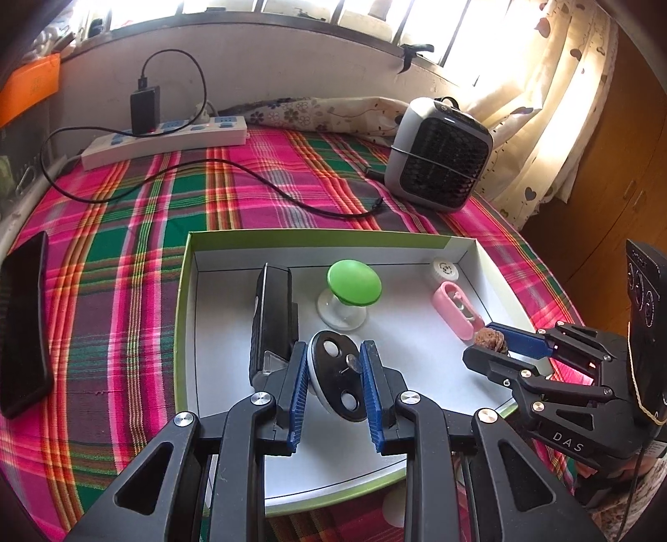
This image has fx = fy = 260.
closer one? the white round cap at (444, 270) / the black oval disc at (340, 375)
Options: the black oval disc | the white round cap
the black oval disc
closer one? the grey heater at (438, 154) / the pink clip at (456, 308)
Options: the pink clip | the grey heater
the pink clip
closer one? the green-topped knob at (353, 282) / the power strip at (166, 139)
Options: the power strip | the green-topped knob
the green-topped knob
closer one? point (477, 173) / the brown walnut at (492, 335)
Options: point (477, 173) | the brown walnut at (492, 335)
the brown walnut at (492, 335)
closer one? point (194, 163) / point (368, 476)
Options: point (194, 163) | point (368, 476)
point (368, 476)
